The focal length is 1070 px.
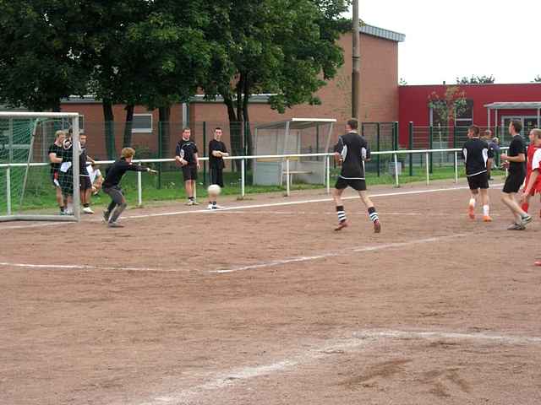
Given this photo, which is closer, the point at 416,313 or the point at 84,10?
the point at 416,313

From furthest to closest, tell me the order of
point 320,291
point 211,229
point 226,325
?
point 211,229 → point 320,291 → point 226,325

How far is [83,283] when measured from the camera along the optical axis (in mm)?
12406

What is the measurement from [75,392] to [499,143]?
38.2 metres

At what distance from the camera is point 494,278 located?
12.4m

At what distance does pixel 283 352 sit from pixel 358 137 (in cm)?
1033

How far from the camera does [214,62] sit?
104 feet

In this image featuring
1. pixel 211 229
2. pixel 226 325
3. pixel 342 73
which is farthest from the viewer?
pixel 342 73

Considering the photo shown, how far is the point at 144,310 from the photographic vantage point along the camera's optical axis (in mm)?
10422

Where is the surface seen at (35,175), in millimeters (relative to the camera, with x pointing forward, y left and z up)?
(23828, 5210, 591)

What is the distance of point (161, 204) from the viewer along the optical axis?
25672 millimetres

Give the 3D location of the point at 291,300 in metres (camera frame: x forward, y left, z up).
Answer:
(10.90, -0.21, -1.00)

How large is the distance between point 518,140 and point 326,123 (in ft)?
53.4

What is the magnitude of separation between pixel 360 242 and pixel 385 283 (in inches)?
176

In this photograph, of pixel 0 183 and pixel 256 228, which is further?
pixel 0 183

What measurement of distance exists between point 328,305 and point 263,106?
41473 millimetres

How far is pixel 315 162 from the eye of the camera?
32656mm

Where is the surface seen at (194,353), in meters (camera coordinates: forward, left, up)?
(8.26, 0.58, -1.17)

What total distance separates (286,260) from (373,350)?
6.10 meters

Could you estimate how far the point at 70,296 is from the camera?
11391 millimetres

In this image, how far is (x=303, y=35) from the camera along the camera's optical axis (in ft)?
127

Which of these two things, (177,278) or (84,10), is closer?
(177,278)

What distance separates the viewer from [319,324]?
31.2 ft
